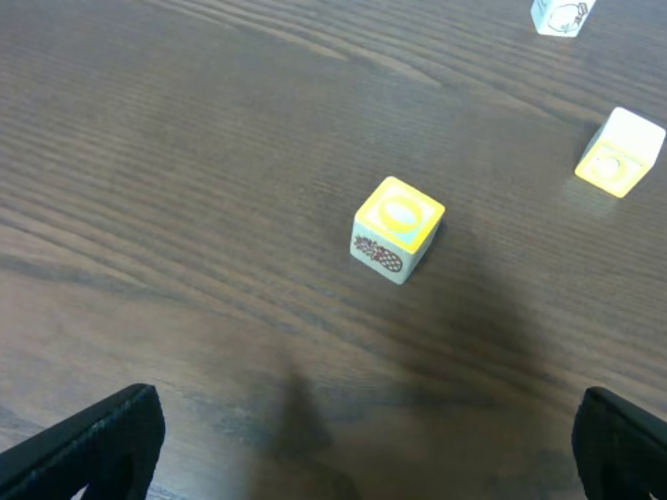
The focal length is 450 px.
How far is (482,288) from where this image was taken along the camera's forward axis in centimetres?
20.9

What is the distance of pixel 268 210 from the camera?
0.739ft

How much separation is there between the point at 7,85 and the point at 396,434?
10.78 inches

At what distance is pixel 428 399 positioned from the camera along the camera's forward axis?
0.182 metres

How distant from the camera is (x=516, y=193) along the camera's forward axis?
238 mm

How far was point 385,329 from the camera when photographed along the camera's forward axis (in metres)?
0.196

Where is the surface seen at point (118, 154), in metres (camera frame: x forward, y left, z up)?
(0.238, 0.109, 0.049)

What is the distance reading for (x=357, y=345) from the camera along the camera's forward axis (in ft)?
0.632

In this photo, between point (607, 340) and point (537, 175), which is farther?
point (537, 175)

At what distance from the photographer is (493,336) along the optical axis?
19.7 cm

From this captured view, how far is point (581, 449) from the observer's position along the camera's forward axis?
89 millimetres

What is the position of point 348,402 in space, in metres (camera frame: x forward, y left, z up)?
(0.180, -0.006, -0.061)

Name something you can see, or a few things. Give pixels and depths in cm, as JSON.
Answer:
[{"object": "cream block", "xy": [621, 150], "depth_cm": 22.1}, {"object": "yellow block", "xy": [399, 229], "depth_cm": 18.6}]

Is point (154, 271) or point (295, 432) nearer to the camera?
point (295, 432)

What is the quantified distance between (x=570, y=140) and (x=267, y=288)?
0.652ft

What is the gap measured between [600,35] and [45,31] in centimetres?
37.5

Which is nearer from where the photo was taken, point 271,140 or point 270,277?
point 270,277
